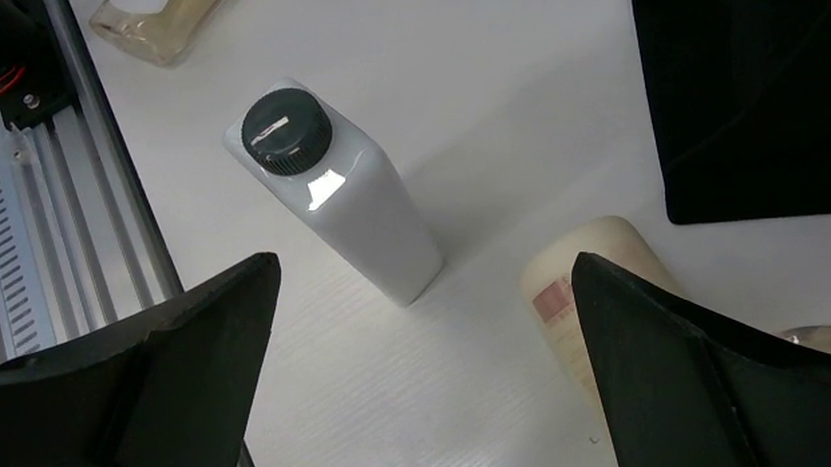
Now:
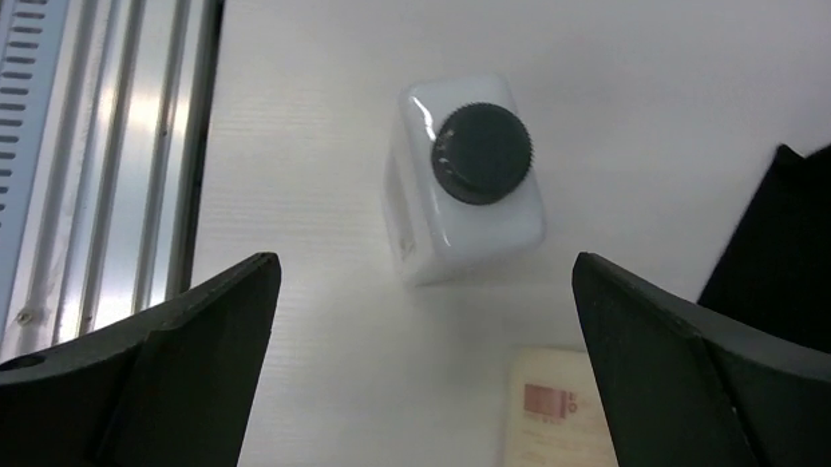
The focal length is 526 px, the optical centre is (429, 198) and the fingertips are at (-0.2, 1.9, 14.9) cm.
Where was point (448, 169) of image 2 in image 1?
[266, 155]
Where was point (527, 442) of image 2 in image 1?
[566, 345]
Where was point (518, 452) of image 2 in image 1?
[568, 359]
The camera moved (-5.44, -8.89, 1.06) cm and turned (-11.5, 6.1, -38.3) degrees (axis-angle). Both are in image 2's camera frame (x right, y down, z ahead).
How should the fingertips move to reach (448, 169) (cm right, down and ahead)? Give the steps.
Match in image 1: (266, 155)
Lens distortion: small
Without the rotation = (266, 155) rotated by (11.5, -6.1, 38.3) degrees = (300, -72)
Disparity in y = -72 - 169 = -241 px
Pixels from centre = -72 - 198 = -270 px
Depth = (focal length * move down - pixels from centre * move ahead) / disparity = (526 * (-8.89) - (-270) * 1.06) / (-241) = (-4676.14 - (-286.2)) / (-241) = -4389.94 / (-241) = 18.2 cm
Right of the camera = (x - centre x) * depth / focal length = (448 - 429) * 18.2 / 526 = 0.7 cm
Down from the camera = (y - centre y) * depth / focal length = (169 - 198) * 18.2 / 526 = -1.0 cm
From the fingertips = (right, down, depth) - fingertips = (0.7, -1.0, 18.2) - (-0.2, 1.9, 14.9) = (0.9, -2.9, 3.3) cm
Between the fingers? no
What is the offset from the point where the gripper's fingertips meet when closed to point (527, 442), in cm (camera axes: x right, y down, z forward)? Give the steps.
Match in image 1: (566, 345)
Lens distortion: small
Without the rotation = (566, 345) rotated by (11.5, -6.1, 38.3) degrees = (427, 274)
Disparity in y = 274 - 442 = -168 px
Pixels from centre = 274 - 198 = 76 px
Depth = (focal length * move down - pixels from centre * move ahead) / disparity = (526 * (-8.89) - 76 * 1.06) / (-168) = (-4676.14 - 80.56) / (-168) = -4756.7 / (-168) = 28.3 cm
Right of the camera = (x - centre x) * depth / focal length = (527 - 429) * 28.3 / 526 = 5.3 cm
Down from the camera = (y - centre y) * depth / focal length = (442 - 198) * 28.3 / 526 = 13.1 cm
From the fingertips = (right, down, depth) - fingertips = (5.3, 13.1, 28.3) - (-0.2, 1.9, 14.9) = (5.5, 11.2, 13.4) cm
Between the fingers? no
